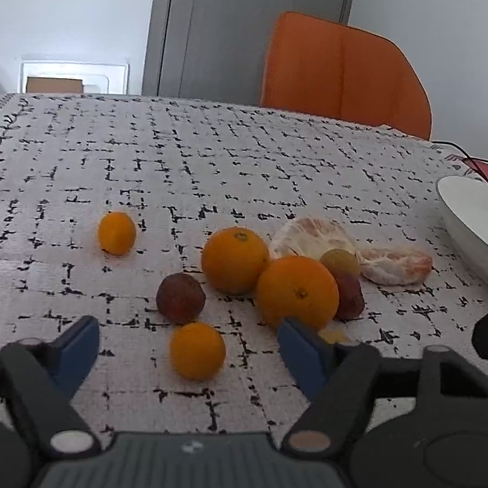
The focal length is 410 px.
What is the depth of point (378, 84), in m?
0.85
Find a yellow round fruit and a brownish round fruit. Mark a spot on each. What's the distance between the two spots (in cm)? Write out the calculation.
Yellow round fruit: pixel (196, 348), depth: about 16.6 cm
Brownish round fruit: pixel (178, 294), depth: about 19.4 cm
Offset across the image: about 2.0 cm
Depth offset = 19.4 - 16.6 = 2.8 cm
Total distance = sqrt(offset across the image^2 + depth offset^2) = sqrt(2.0^2 + 2.8^2) = 3.4 cm
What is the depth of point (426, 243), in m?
0.31
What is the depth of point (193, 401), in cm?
16.3
